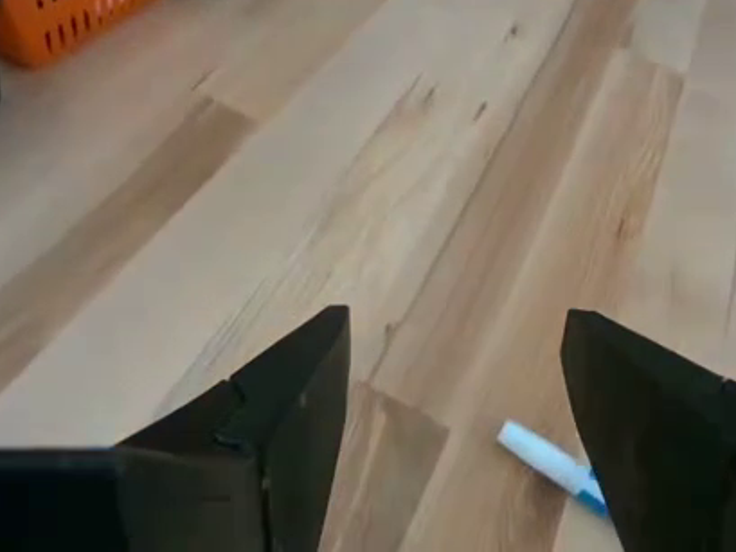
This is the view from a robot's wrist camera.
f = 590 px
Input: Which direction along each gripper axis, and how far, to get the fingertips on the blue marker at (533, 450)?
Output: right: 0.031 m; down: 0.077 m; forward: 0.059 m
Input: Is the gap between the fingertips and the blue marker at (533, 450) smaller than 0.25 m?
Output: yes
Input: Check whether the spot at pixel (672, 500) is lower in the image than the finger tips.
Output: yes
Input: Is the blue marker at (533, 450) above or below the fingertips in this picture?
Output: below
